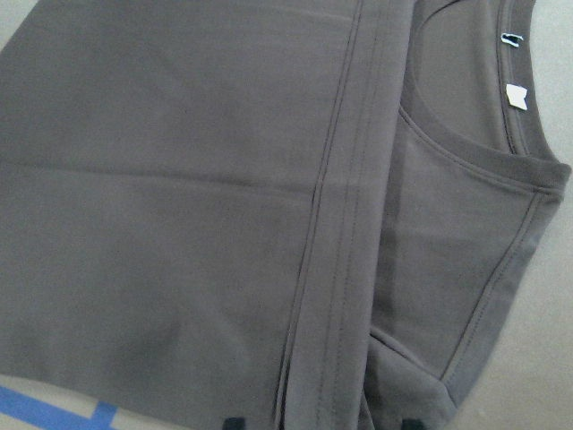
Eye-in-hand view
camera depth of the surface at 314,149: 25.6 cm
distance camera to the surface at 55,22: 31.0 cm
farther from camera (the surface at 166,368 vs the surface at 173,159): The surface at 173,159
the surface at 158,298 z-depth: 21.3 cm
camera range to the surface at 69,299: 21.3 cm
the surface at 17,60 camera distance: 29.3 cm
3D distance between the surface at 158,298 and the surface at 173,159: 8.7 cm
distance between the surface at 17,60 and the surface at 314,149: 22.3 cm
